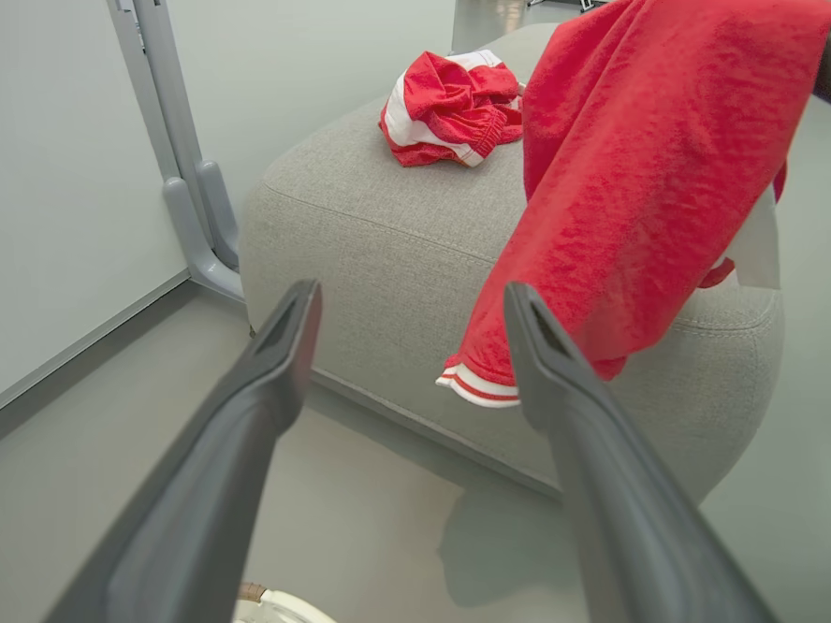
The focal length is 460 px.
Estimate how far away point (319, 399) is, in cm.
66.2
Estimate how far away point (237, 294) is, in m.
0.737
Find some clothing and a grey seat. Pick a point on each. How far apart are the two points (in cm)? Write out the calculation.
Clothing: at (449, 114), depth ≈ 44.6 cm
Grey seat: at (395, 231), depth ≈ 43.3 cm
Difference across the image ≈ 12.8 cm
Depth difference = 44.6 − 43.3 = 1.3 cm
Distance = √(difference across the image² + depth difference²) = √(12.8² + 1.3²) = 12.9 cm
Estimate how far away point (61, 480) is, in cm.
55.2
